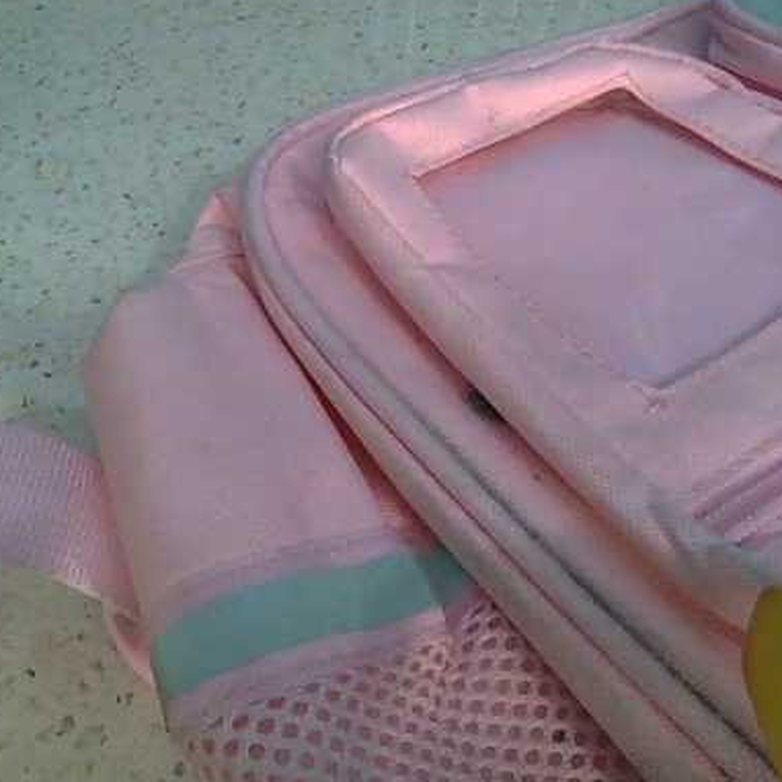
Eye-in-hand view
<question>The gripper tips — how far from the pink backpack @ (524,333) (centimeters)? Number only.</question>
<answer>7.6</answer>
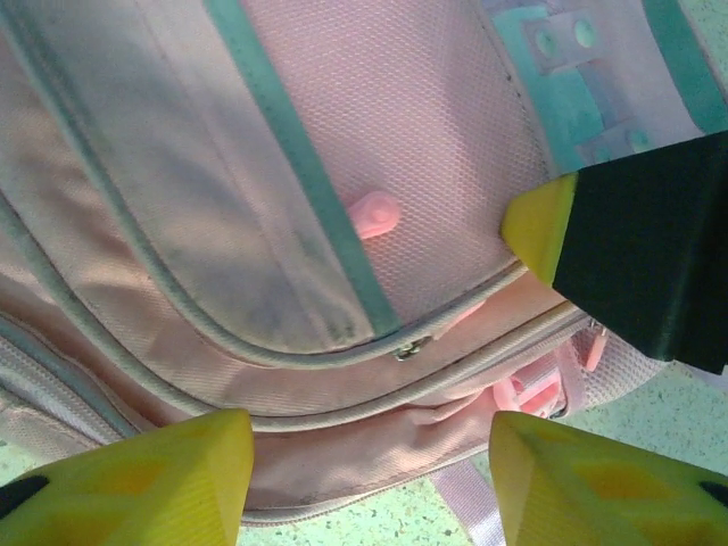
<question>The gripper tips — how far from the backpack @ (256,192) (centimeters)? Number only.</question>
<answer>8.4</answer>
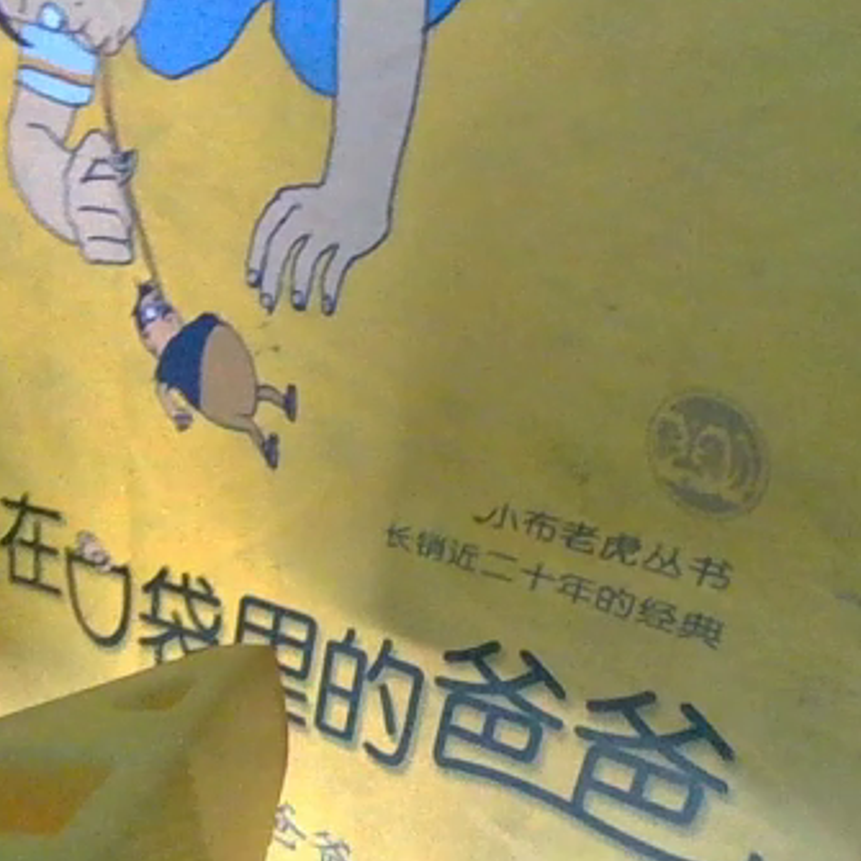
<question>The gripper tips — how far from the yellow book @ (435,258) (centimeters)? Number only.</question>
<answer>4.2</answer>
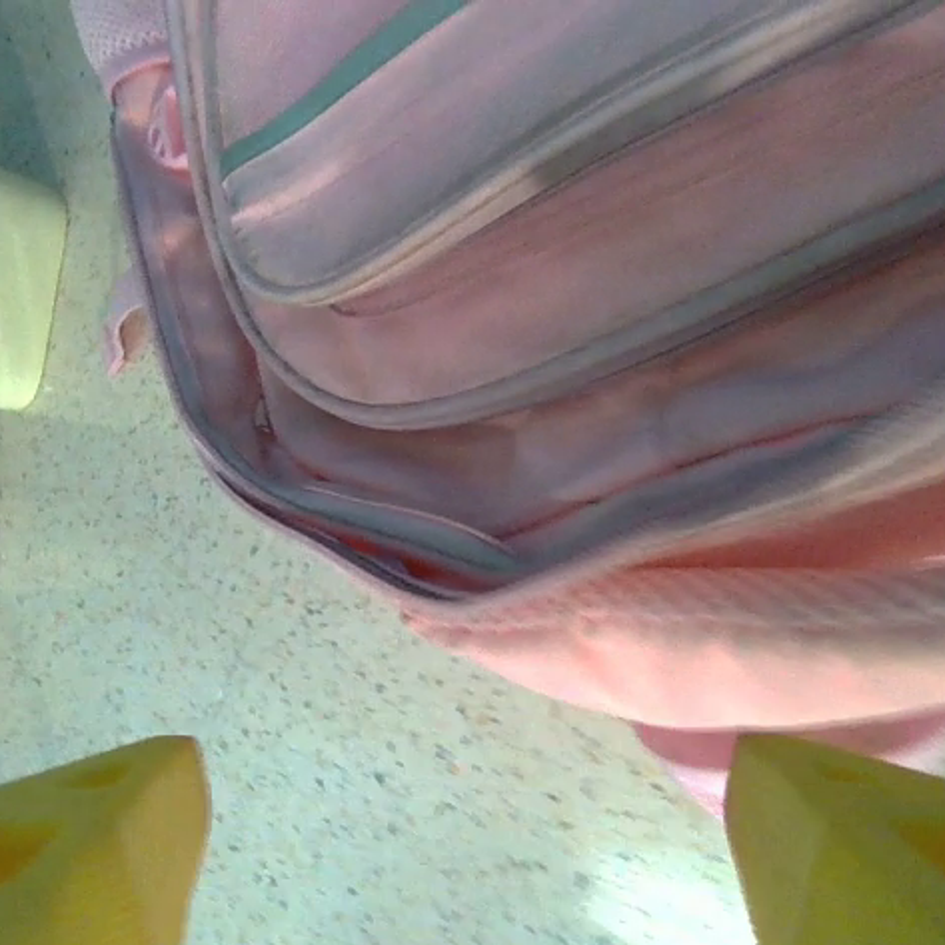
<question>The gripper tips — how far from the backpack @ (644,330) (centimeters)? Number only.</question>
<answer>9.3</answer>
